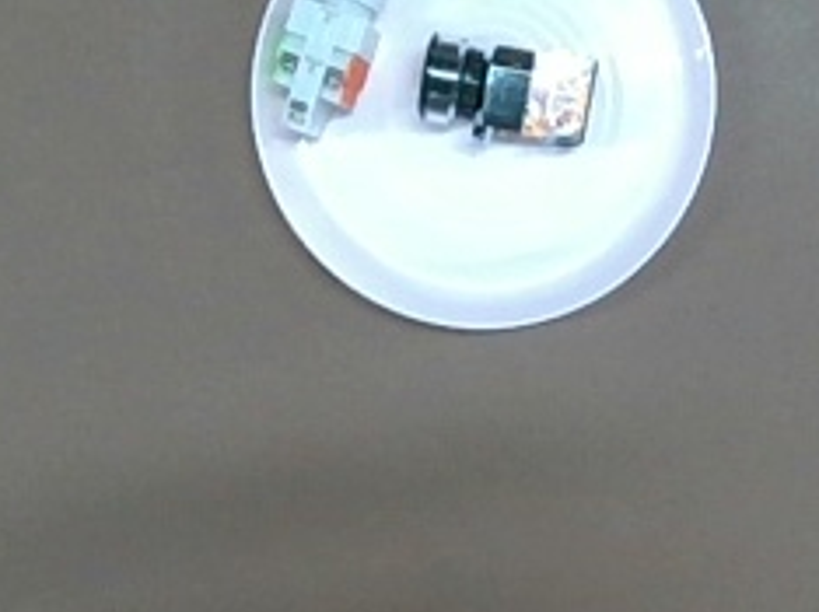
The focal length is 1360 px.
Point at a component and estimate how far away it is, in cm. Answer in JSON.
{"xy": [323, 54], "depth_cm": 51.8}
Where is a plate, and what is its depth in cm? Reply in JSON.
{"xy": [456, 229], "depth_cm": 55.6}
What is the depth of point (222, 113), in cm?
55.7
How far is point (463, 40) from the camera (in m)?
0.548
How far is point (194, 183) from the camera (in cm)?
56.0
